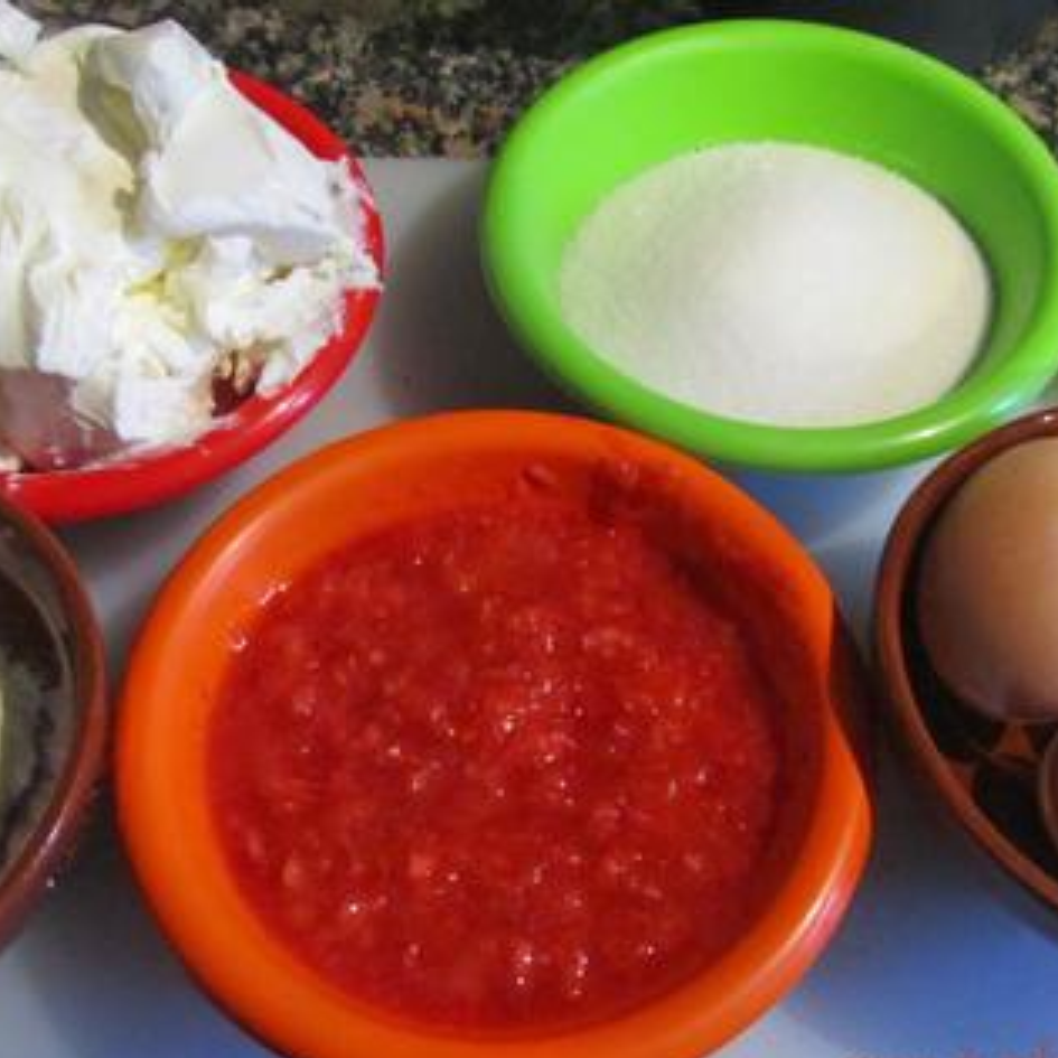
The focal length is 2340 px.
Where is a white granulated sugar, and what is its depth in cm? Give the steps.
Position in the image: (780, 287)
Opposite edges: (562, 263), (989, 310)
Span in the image = sqrt((989 - 562)**2 + (310 - 263)**2) = 430 px
Actual span ~ 9.5 cm
Depth = focal length * actual span / span in the image = 2340 * 9.5 / 430 = 51.7 cm
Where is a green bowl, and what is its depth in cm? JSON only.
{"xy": [824, 115], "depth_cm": 55.1}
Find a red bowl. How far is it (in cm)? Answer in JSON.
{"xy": [78, 488], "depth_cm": 47.8}
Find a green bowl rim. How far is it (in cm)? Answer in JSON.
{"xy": [764, 438], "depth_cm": 47.5}
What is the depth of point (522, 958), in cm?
42.8
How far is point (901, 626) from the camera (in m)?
0.46
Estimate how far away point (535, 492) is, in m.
0.49
